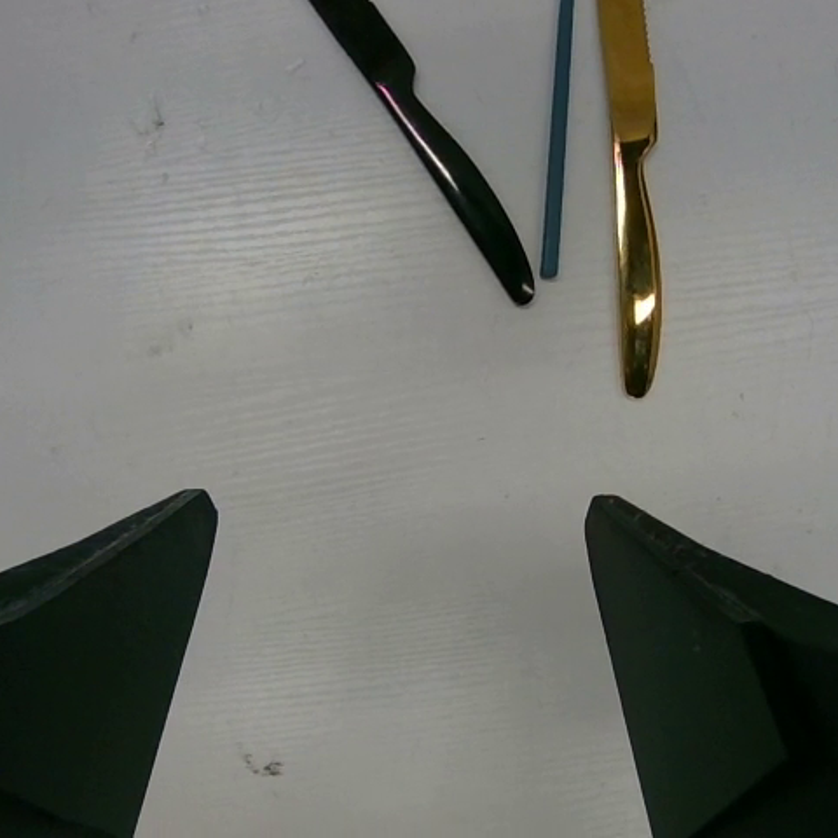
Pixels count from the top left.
Operator: Swinging the camera to the right, is the gold knife @ (631, 77) lost from view earlier or later than the middle of the current shot?
Robot: Later.
Operator: If a scanner read this picture from top to bottom, which of the thin blue-teal chopstick @ (561, 91) or the black knife @ (507, 261) would get scanned last?
Robot: The black knife.
